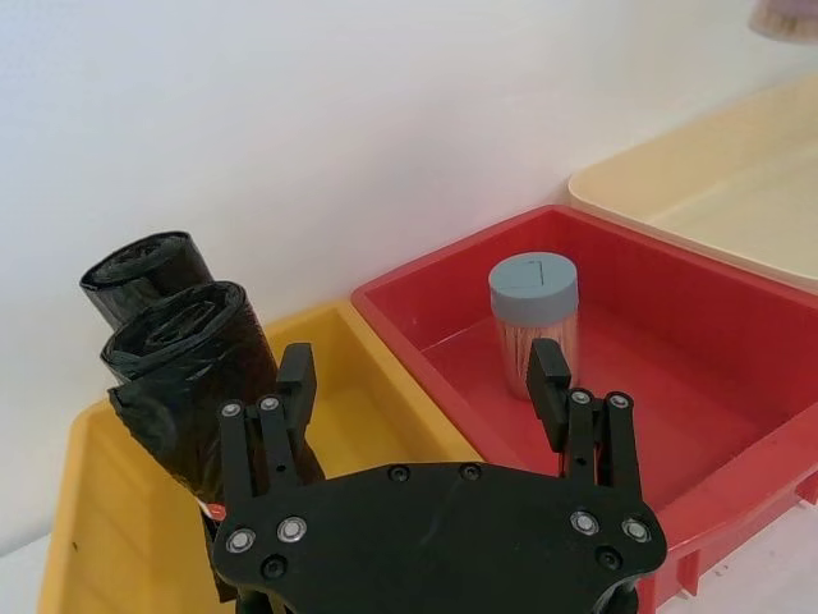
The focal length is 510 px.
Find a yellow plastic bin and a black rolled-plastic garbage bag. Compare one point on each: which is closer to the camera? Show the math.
Yellow plastic bin: pixel (125, 555), depth ≈ 27.1 cm
Black rolled-plastic garbage bag: pixel (146, 271), depth ≈ 21.2 cm
Comparison: 21.2 < 27.1
Answer: black rolled-plastic garbage bag
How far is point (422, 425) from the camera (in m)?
0.245
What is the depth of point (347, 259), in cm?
35.6
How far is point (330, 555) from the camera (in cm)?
9.8
